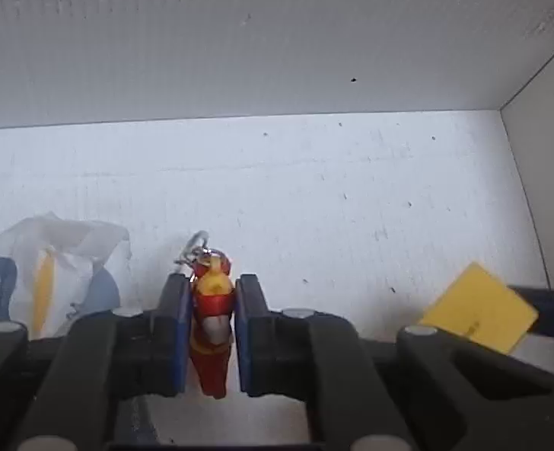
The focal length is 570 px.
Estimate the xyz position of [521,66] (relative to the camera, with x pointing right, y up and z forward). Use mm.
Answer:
(111, 67, 231)

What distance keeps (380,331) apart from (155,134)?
0.393 ft

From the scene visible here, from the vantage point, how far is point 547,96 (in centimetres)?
23.4

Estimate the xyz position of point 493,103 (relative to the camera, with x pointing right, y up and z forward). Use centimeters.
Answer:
(10.8, 5.7, 26.2)

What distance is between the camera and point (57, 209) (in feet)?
0.673

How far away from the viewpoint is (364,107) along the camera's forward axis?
245 millimetres

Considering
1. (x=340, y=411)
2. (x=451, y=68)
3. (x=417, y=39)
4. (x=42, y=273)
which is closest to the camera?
(x=340, y=411)

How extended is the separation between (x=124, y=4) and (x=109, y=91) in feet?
0.152

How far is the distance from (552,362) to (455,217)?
83 mm

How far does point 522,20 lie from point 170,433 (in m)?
0.203

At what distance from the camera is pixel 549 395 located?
7.3cm

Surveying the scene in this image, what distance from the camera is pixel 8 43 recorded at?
16.3 centimetres

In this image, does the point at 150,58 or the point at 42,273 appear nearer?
the point at 42,273

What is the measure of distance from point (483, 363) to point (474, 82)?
7.19 inches

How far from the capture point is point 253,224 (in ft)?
0.730

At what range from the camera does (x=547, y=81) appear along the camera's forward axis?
23.3cm

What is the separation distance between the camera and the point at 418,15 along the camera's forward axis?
190mm

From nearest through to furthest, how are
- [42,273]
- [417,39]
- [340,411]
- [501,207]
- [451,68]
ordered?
[340,411] < [42,273] < [417,39] < [451,68] < [501,207]

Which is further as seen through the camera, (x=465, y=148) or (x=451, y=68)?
(x=465, y=148)

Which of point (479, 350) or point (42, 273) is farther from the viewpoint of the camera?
point (42, 273)

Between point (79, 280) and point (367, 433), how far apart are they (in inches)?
3.47

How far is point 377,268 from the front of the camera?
0.229m

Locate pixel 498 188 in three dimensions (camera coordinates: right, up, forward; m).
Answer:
(0.106, 0.015, 0.256)
